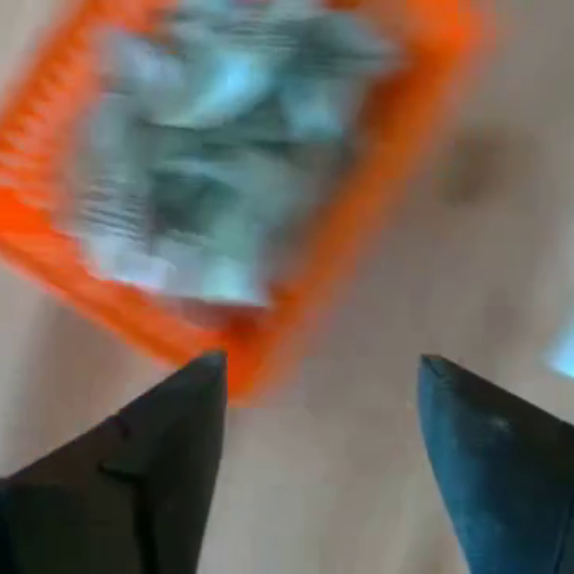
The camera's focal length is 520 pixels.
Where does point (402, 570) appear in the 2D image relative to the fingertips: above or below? below
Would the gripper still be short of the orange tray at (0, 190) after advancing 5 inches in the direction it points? no
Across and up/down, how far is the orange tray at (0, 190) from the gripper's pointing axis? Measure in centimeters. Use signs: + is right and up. -9.6, 3.1
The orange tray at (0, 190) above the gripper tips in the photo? yes
